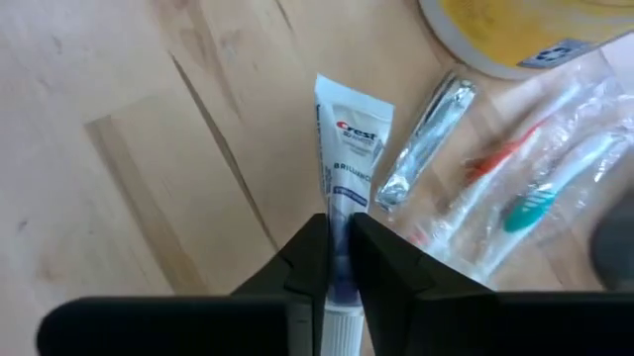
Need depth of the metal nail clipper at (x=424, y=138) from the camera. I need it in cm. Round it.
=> Close to 16 cm.
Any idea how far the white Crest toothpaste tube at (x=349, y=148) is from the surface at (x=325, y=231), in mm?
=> Approximately 33 mm.
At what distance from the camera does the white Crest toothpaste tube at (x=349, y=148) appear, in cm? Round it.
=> Maybe 11 cm.
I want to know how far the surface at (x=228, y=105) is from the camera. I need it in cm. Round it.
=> Roughly 14 cm from the viewpoint.
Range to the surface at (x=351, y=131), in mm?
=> I'd say 113 mm.
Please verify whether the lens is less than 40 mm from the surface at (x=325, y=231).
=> No.
